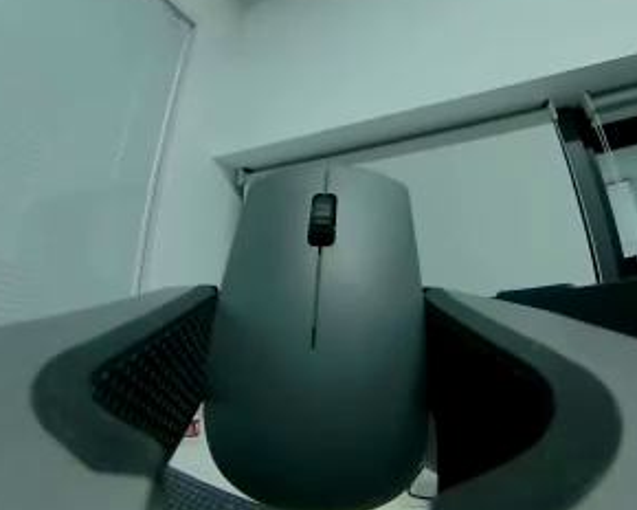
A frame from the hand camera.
The spot at pixel (244, 27) is how far from the camera, in feet? Number only.
4.7
Is the spot at pixel (244, 95) nearer the camera than the spot at pixel (486, 27) is? Write 1 for yes and 0 for no.
0
Checking: how far is the spot at pixel (154, 34) from my camera right now, in feet? Number only.
3.4
What is the distance between the camera and the spot at pixel (275, 141), in feet? Number only.
4.0
So how far is the spot at pixel (244, 95) from the spot at pixel (244, 27), in feet? Number only.
1.6
